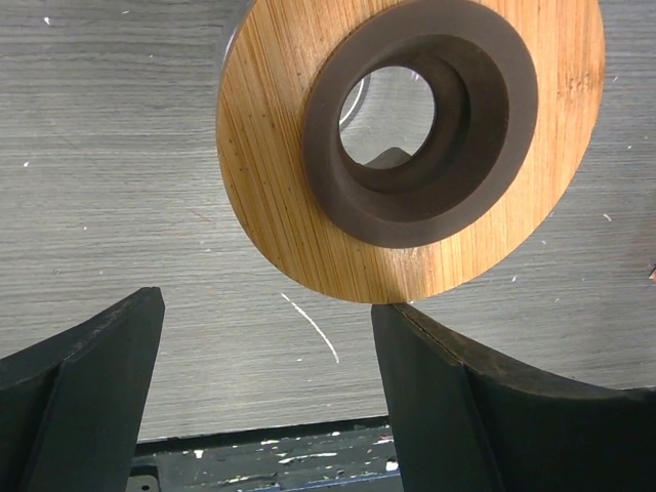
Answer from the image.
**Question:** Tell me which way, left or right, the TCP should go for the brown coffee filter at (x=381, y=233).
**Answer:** The answer is right.

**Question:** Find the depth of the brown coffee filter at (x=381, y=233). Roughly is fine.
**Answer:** About 5 in.

